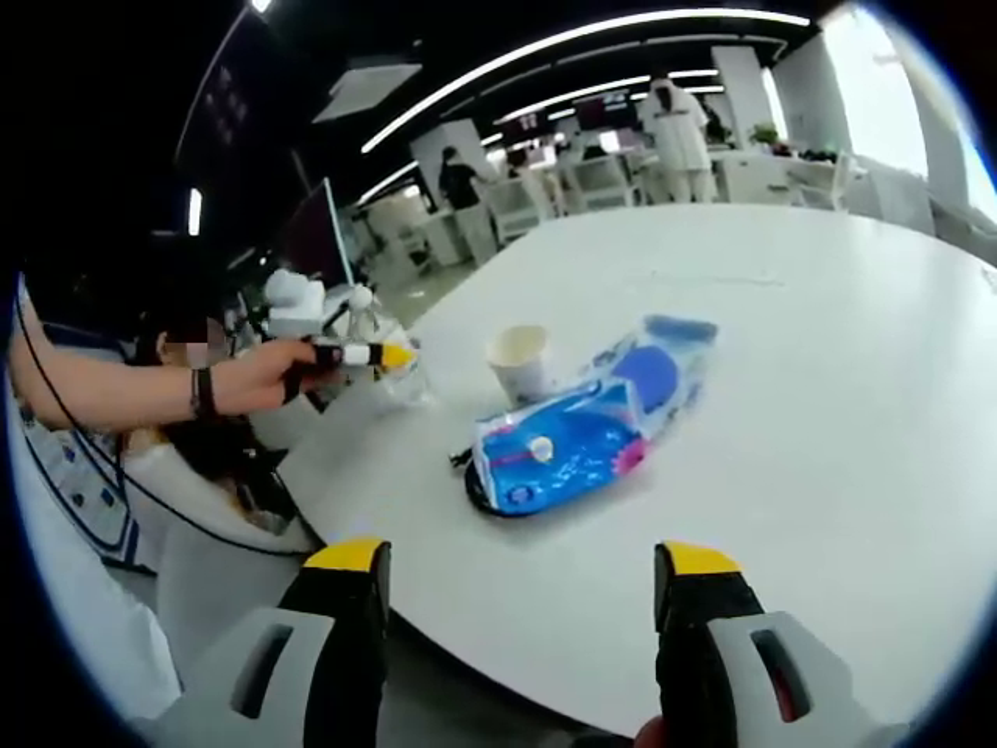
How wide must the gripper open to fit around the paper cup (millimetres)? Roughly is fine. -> 51
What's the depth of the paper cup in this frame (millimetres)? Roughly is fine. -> 298
